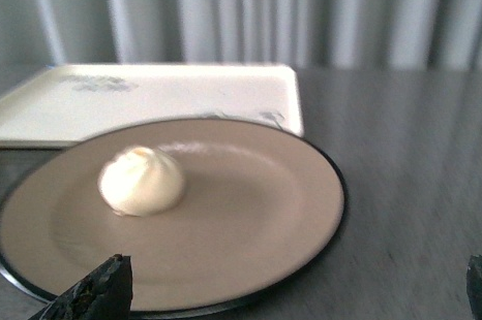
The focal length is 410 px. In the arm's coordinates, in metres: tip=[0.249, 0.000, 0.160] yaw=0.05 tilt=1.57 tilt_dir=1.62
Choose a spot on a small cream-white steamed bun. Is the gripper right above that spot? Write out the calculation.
Small cream-white steamed bun: pixel (141, 181)
Going straight down, the gripper lands: below the image
Gap right in the image ≈ -0.090 m
Gap up in the image ≈ 0.159 m
Image right, in the arm's axes = (cos(yaw), sin(yaw)) = (cos(0.05), sin(0.05)) = (0.999, 0.050)
Image up, in the arm's axes = (-sin(yaw), cos(yaw)) = (-0.050, 0.999)
Move = gap right × image right + gap up × image up = -0.090 × (0.999, 0.050) + 0.159 × (-0.050, 0.999) = (-0.098, 0.154) m
Target = tip + move = (0.249, 0.000) + (-0.098, 0.154) = (0.151, 0.154) m
Distance to move = √((-0.098)² + 0.154²) = 0.183 m
Lined up (within 0.02 m)? 0.183 ≥ 0.02, so no
